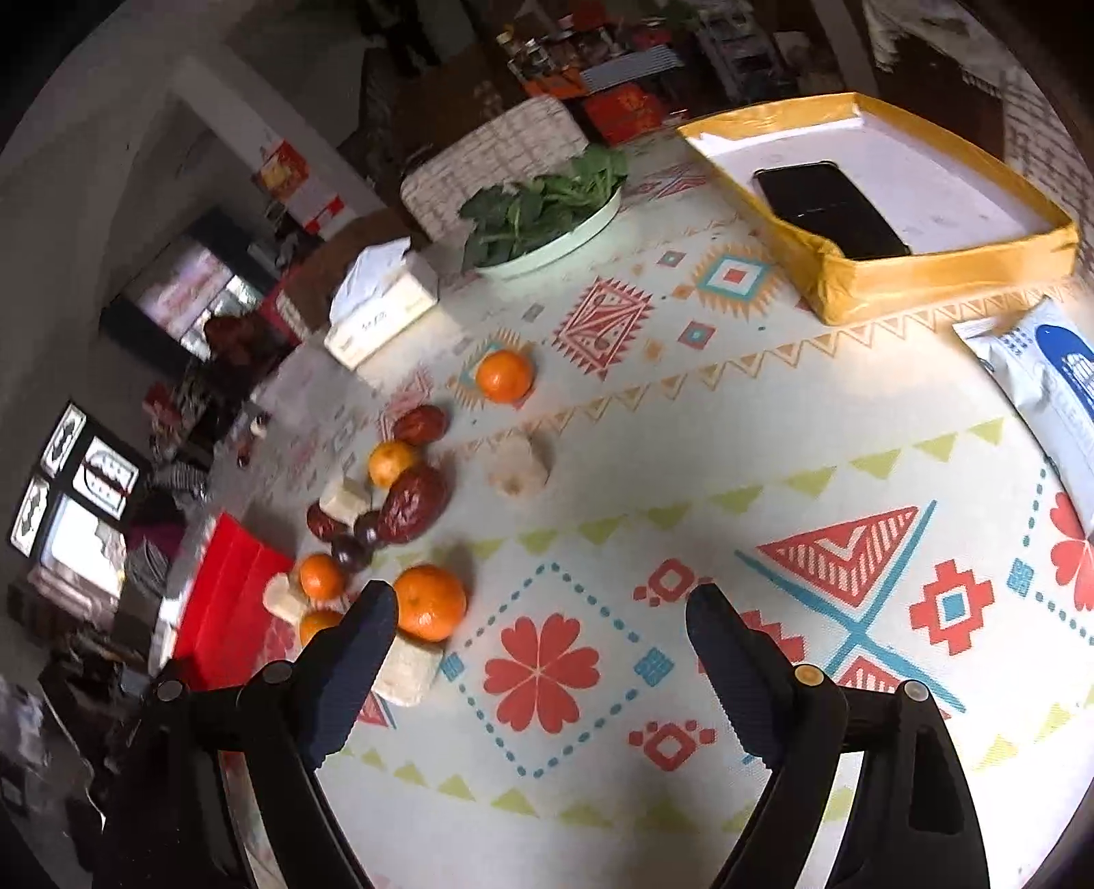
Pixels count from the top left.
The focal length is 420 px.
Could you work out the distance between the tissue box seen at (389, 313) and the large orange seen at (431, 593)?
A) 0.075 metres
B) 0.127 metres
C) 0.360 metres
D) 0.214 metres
C
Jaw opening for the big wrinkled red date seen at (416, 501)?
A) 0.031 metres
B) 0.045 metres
A
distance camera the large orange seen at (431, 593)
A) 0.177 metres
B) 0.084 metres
A
